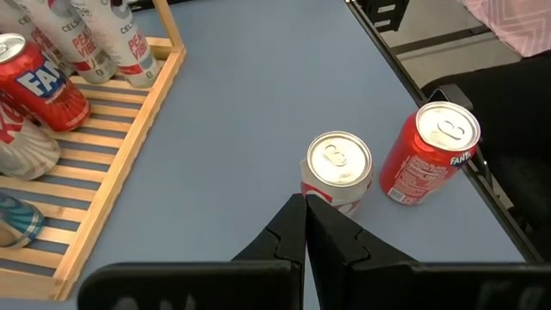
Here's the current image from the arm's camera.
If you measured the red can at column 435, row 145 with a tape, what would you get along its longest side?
12.5 cm

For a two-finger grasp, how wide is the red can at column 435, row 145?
6.4 cm

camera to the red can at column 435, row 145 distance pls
24.4 cm

